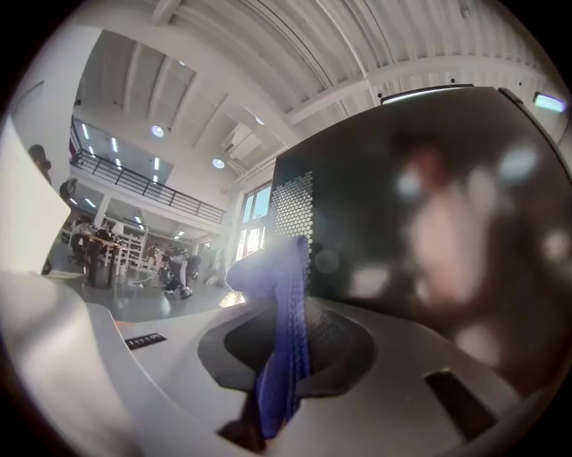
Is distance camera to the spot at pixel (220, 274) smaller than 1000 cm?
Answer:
Yes.
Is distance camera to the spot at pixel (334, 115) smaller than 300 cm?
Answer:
Yes.
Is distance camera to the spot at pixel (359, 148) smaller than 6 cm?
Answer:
No.
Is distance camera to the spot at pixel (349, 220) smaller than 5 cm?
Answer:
No.
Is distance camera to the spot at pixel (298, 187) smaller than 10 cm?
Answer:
No.
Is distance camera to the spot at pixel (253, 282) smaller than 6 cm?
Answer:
No.
